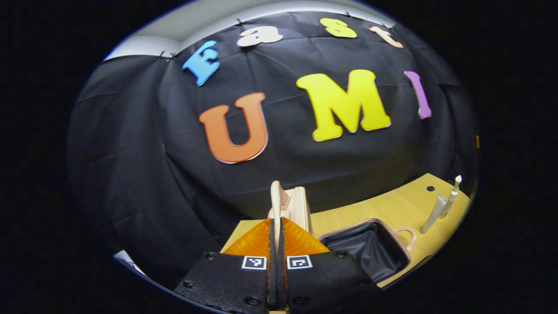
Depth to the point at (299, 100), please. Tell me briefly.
The point at (299, 100) sits 479 millimetres from the camera.

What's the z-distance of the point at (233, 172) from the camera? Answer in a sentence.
In camera coordinates, the point at (233, 172) has a depth of 581 millimetres.

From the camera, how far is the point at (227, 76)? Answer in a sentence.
From the look of it, the point at (227, 76) is 502 millimetres from the camera.

